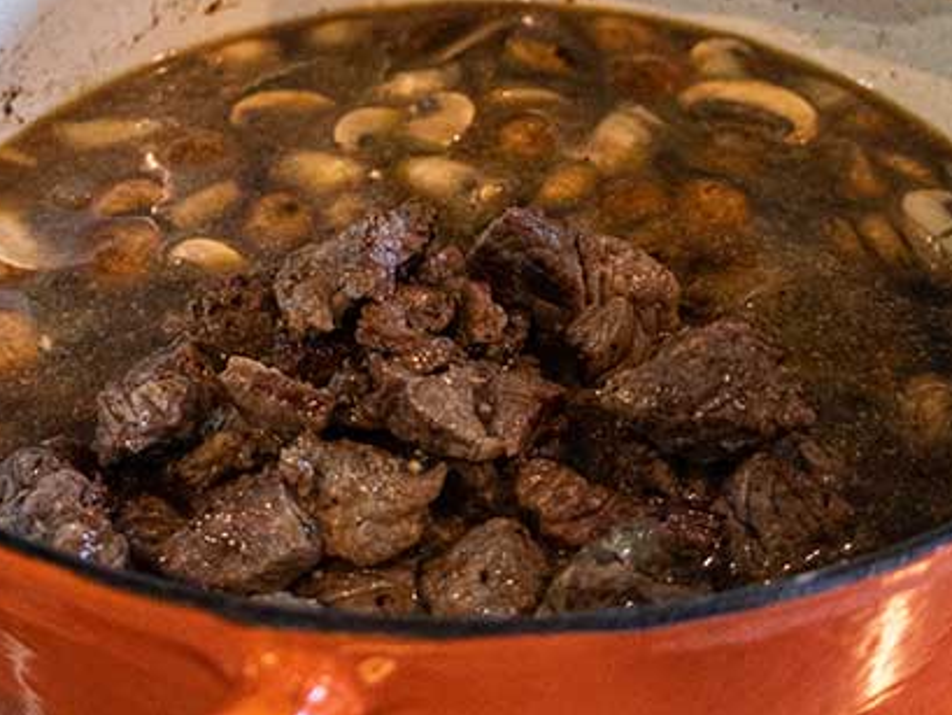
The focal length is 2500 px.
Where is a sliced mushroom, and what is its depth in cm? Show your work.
Location: (757, 103)
Edge pixels: (687, 87), (815, 119)
Size in the image = sqrt((815 - 687)^2 + (119 - 87)^2) = 132 px
Physical size: about 3.3 cm
Depth = focal length * physical size / size in the image = 2500 * 3.3 / 132 = 62.5 cm
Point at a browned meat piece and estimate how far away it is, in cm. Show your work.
Location: (708, 392)
Edge pixels: (597, 397), (801, 390)
Size in the image = sqrt((801 - 597)^2 + (397 - 390)^2) = 204 px
Physical size: about 4.1 cm
Depth = focal length * physical size / size in the image = 2500 * 4.1 / 204 = 50.2 cm
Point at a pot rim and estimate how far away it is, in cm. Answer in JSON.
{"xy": [243, 606], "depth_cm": 38.2}
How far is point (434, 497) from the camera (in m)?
0.484
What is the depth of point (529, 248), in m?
0.532
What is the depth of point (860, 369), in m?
0.538
